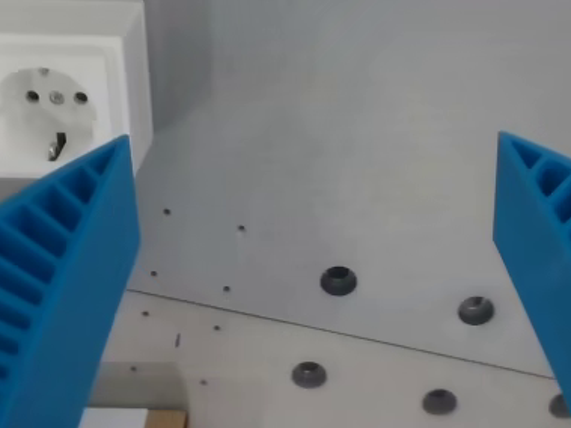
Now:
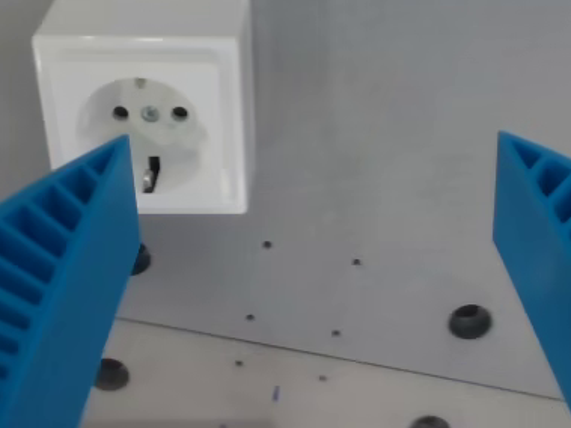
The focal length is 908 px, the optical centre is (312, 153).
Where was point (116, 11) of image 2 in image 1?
[30, 14]
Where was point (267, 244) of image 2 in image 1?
[166, 211]
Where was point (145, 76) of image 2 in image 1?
[47, 66]
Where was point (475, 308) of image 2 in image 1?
[344, 270]
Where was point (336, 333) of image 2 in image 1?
[227, 289]
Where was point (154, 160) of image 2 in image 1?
[61, 135]
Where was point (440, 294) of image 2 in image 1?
[313, 258]
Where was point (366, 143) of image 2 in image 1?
[246, 128]
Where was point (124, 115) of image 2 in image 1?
[35, 98]
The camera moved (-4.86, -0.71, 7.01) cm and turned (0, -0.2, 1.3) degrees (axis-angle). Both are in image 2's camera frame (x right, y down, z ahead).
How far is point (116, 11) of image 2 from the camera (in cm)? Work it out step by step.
In image 1: (30, 14)
Lens distortion: small
With the camera's turn undone = (30, 14) rotated by (0, 0.2, -1.3) degrees = (30, 21)
Disparity in x = 30 - 116 = -86 px
Pixels from centre = 30 - 312 = -282 px
Depth = (focal length * move right - pixels from centre * move ahead) / disparity = (908 * (-4.86) - (-282) * 7.01) / (-86) = (-4412.88 - (-1976.82)) / (-86) = -2436.06 / (-86) = 28.3 cm
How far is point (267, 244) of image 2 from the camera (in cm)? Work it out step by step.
In image 1: (166, 211)
Lens distortion: small
With the camera's turn undone = (166, 211) rotated by (0, 0.2, -1.3) degrees = (171, 214)
Disparity in x = 171 - 267 = -96 px
Pixels from centre = 171 - 312 = -141 px
Depth = (focal length * move right - pixels from centre * move ahead) / disparity = (908 * (-4.86) - (-141) * 7.01) / (-96) = (-4412.88 - (-988.41)) / (-96) = -3424.47 / (-96) = 35.7 cm
